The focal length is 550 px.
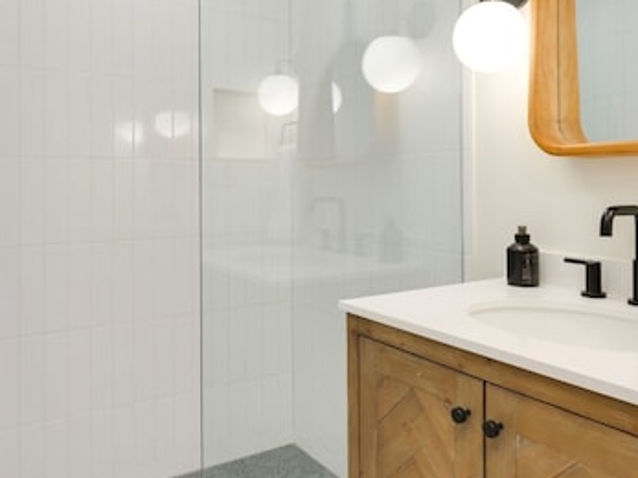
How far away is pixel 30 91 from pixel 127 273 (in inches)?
29.8

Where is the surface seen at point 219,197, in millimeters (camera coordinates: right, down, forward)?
(-268, -114, 1469)

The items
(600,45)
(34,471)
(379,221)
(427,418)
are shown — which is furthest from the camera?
(34,471)

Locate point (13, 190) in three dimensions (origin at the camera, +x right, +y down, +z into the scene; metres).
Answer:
(-1.07, -0.17, 1.89)

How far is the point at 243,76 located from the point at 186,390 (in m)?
1.40

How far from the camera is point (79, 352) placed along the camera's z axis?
2071 millimetres

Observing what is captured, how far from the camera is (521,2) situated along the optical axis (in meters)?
1.54

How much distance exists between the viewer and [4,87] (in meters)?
1.83

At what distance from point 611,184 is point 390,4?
80 cm

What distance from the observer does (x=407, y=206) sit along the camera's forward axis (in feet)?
5.62

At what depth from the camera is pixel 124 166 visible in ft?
6.81

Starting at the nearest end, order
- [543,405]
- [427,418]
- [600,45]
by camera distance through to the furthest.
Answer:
[543,405] → [427,418] → [600,45]

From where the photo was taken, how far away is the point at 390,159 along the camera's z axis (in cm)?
167

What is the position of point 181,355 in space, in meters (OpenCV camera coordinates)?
(-0.56, 0.46, 2.28)

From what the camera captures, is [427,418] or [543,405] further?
[427,418]

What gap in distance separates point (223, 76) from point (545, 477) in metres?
1.12

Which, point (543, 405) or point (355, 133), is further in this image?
point (355, 133)

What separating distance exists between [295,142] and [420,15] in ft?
1.92

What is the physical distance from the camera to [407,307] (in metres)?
1.30

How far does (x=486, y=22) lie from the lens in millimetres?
1506

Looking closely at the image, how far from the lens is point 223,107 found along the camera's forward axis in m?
1.44

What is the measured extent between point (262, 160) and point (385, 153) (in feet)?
1.30
